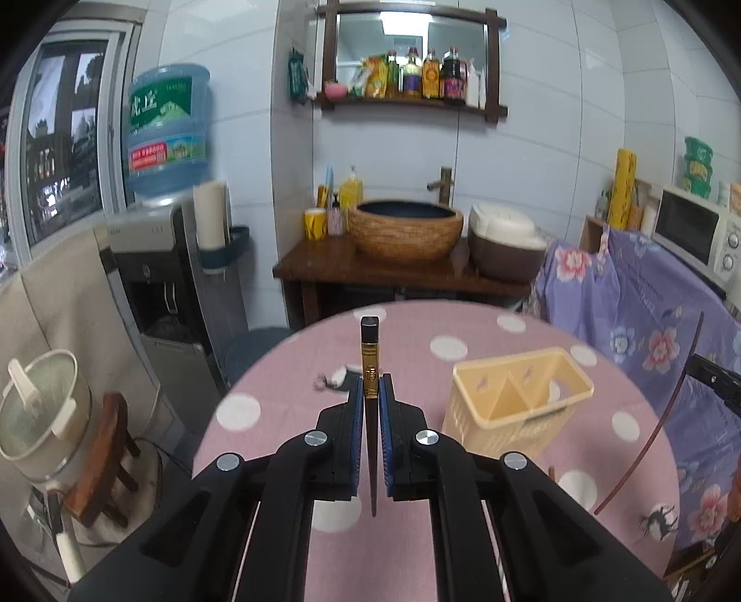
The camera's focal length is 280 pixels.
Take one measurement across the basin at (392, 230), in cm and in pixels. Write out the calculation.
Actual size ≈ 34.2 cm
Edge pixels: (348, 225), (458, 238)
Size in pixels = √((458 - 348)² + (238 - 225)²) = 111 px
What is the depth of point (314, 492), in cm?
6.3
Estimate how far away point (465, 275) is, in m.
0.798
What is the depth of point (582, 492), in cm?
23.8
